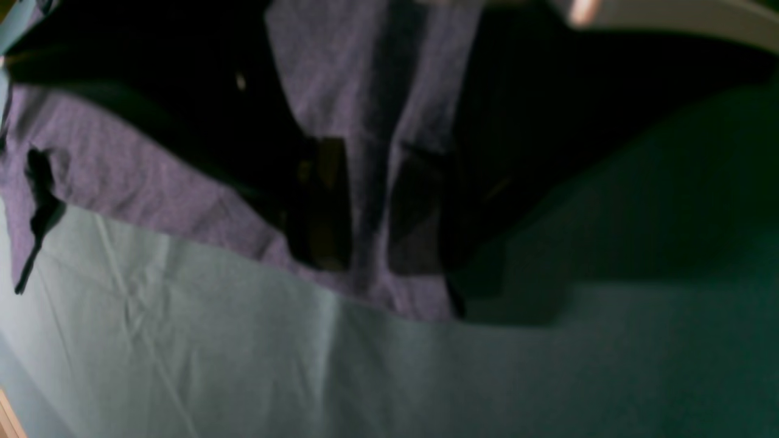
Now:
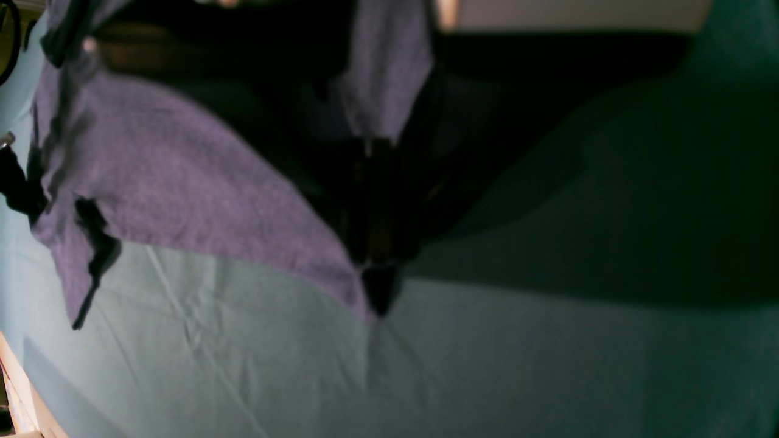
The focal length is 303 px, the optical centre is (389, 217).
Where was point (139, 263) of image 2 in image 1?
[85, 229]
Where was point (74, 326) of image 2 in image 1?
[17, 289]
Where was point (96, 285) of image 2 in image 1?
[38, 246]
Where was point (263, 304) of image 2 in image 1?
[217, 291]
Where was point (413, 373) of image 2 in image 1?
[382, 387]
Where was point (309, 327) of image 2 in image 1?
[268, 323]
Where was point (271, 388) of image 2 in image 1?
[214, 388]
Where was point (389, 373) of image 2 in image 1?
[354, 385]
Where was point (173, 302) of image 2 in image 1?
[116, 277]
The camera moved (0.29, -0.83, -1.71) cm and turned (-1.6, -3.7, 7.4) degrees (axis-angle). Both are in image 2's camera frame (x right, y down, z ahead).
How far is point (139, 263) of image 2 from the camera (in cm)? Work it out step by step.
Same point in image 1: (85, 229)
Lens distortion: too large to triangulate
Depth by eye ≈ 28.8 cm
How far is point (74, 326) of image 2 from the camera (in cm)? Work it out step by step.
Same point in image 1: (17, 289)
Lens distortion: too large to triangulate
Depth by eye ≈ 39.5 cm
